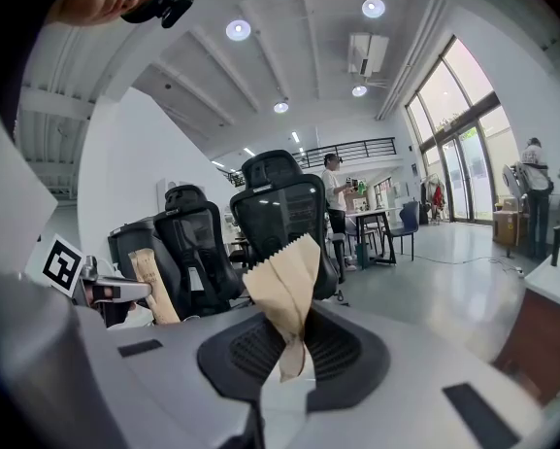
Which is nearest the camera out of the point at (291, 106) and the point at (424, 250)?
the point at (424, 250)
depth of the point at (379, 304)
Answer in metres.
0.96 meters
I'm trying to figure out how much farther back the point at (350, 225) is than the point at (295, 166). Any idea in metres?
1.58 meters
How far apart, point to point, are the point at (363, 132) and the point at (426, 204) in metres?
3.68 meters
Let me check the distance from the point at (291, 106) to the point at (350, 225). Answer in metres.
5.58 meters
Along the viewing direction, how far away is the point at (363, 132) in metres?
4.80 meters
